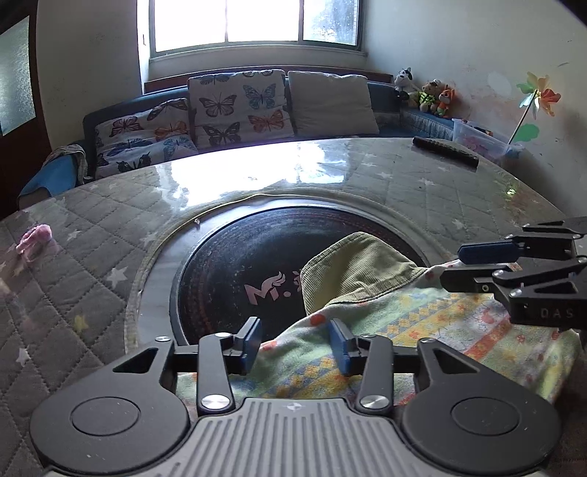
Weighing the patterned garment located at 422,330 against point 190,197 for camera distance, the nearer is the patterned garment located at 422,330.
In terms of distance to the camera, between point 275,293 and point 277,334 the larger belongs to point 275,293.
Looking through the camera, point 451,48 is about 52.0 in away.
